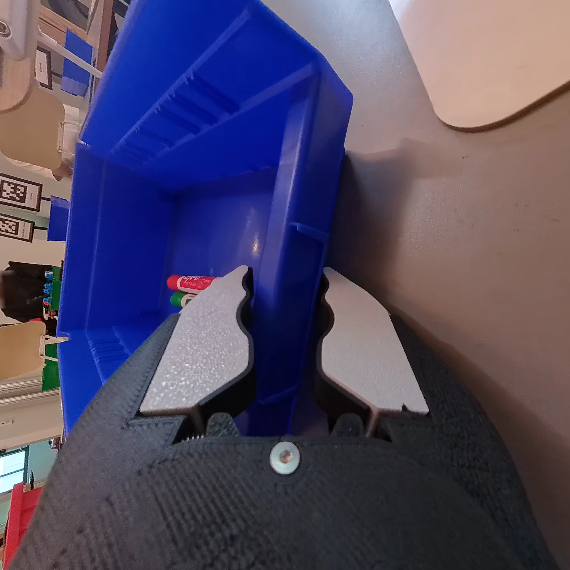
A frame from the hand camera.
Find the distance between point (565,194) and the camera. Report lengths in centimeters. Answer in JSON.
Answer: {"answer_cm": 8.1}
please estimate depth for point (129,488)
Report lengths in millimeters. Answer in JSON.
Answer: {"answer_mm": 45}
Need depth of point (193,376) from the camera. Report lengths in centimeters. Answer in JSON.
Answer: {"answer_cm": 7.0}
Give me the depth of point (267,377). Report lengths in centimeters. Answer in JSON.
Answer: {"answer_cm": 11.1}
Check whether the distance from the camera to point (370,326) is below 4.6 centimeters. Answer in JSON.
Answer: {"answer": false}
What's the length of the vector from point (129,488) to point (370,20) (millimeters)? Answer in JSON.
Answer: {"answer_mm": 218}
